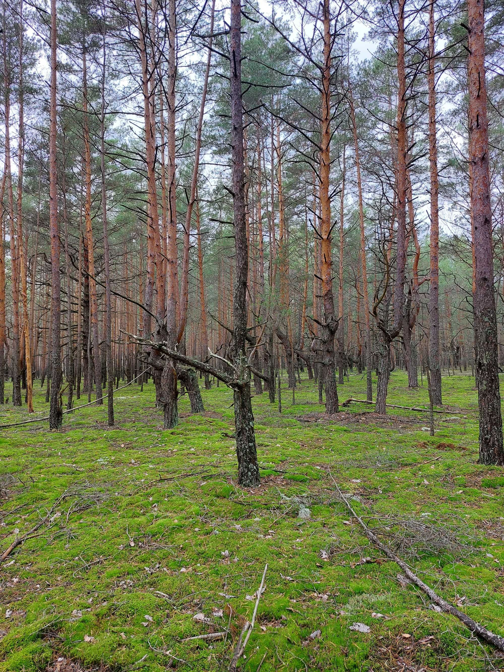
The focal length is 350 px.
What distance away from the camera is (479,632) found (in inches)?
83.0

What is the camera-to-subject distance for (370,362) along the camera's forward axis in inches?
420

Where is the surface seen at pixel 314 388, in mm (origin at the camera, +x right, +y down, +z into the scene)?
(3210, 2711, 18016)

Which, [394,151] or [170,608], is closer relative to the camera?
[170,608]

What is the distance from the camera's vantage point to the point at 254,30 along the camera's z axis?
13.1 metres

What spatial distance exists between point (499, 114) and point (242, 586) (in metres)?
8.13

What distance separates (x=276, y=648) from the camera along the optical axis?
2.13 m

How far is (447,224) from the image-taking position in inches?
709

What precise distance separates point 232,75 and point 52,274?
6.60m

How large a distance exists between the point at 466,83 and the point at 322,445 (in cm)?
1483

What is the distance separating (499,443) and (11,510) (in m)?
6.53

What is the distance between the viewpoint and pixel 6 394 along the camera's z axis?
1934cm

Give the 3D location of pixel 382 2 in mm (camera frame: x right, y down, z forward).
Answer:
(3583, -9173, 9617)

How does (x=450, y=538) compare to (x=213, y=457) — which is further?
(x=213, y=457)

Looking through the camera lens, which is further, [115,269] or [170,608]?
[115,269]

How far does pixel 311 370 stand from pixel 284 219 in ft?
32.6

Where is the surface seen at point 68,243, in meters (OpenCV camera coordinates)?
(-7.95, -3.99, 15.16)

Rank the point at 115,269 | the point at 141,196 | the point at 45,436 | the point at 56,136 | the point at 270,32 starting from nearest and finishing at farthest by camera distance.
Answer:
the point at 45,436 < the point at 56,136 < the point at 270,32 < the point at 141,196 < the point at 115,269

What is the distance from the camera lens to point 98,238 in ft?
65.8

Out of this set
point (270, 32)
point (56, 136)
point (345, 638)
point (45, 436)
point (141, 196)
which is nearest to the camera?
point (345, 638)

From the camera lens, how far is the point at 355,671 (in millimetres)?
1983

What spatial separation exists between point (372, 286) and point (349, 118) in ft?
81.6

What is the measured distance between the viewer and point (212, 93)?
44.9 feet
